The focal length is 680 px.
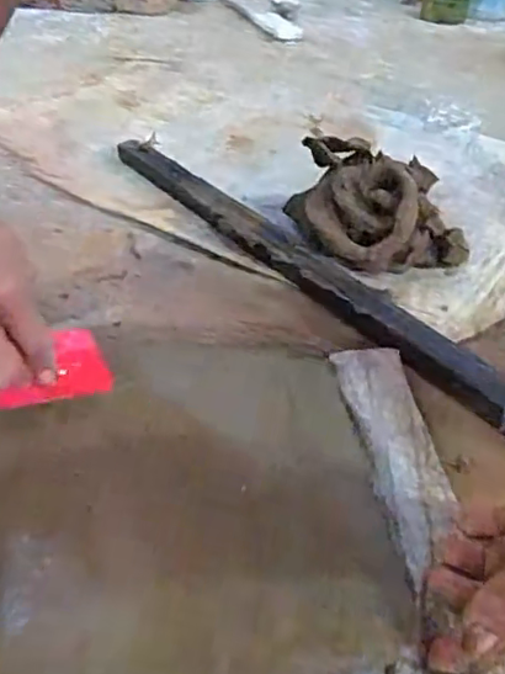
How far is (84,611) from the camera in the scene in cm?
39.5

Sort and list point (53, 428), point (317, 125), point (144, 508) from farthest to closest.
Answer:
1. point (317, 125)
2. point (53, 428)
3. point (144, 508)

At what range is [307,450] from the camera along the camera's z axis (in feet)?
1.535

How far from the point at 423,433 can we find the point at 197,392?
0.541 feet

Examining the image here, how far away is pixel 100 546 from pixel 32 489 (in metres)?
0.061

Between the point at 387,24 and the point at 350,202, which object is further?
the point at 387,24

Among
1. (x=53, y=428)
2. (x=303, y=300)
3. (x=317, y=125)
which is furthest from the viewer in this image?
(x=317, y=125)

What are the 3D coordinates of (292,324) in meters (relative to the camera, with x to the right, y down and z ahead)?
(0.034, -0.012, 0.581)

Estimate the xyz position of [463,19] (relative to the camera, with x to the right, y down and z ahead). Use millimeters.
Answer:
(440, -660, 1331)

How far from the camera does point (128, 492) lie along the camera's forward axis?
1.467 feet

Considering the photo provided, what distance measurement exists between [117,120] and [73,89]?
11.0cm

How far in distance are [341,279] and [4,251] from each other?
29.3cm

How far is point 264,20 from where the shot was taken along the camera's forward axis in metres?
1.291

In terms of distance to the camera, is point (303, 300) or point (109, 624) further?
point (303, 300)

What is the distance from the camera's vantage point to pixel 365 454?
0.471m

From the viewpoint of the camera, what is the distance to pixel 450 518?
442 millimetres

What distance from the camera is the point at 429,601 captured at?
15.88 inches

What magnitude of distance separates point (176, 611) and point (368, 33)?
3.792 feet

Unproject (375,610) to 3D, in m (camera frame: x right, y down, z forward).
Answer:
(0.066, 0.144, 0.391)

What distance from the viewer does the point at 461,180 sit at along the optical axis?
824 millimetres

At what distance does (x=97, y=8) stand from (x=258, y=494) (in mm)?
1115

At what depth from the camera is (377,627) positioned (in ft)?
1.258

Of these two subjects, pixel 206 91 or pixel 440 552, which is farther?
pixel 206 91
